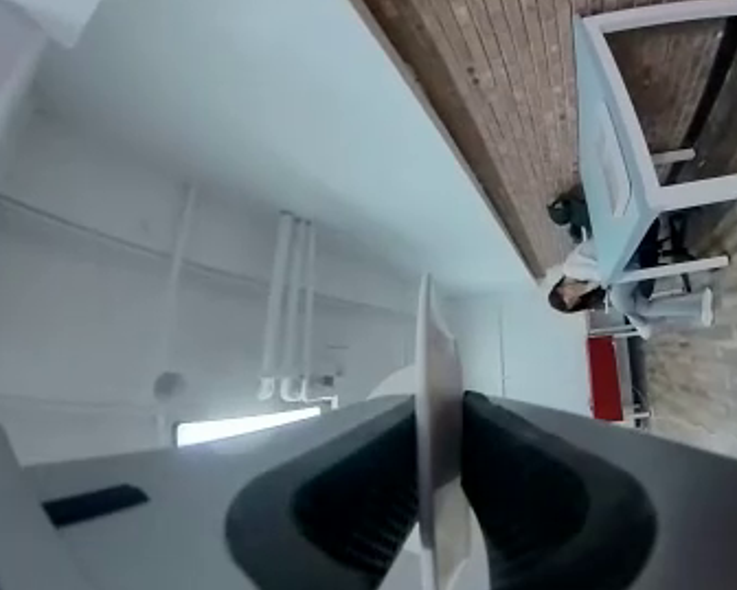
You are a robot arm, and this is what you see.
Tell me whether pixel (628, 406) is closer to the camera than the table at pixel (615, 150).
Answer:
no
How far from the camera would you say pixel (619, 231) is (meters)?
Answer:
0.904 m
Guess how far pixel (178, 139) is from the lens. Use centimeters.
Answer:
160.2 cm
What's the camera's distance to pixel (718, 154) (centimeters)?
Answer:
103.3 cm
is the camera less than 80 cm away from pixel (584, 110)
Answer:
no
